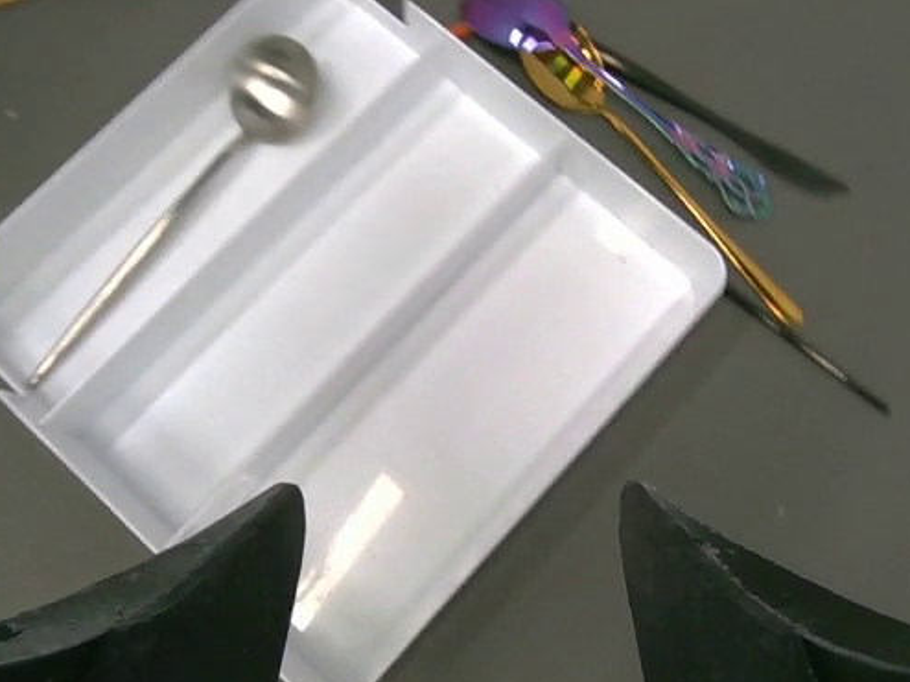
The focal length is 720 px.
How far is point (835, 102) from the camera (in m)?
0.391
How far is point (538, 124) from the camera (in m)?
0.359
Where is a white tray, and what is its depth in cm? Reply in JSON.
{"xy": [498, 380], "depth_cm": 35.3}
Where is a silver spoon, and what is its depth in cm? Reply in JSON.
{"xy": [157, 231], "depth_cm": 36.1}
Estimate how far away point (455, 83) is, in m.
0.383
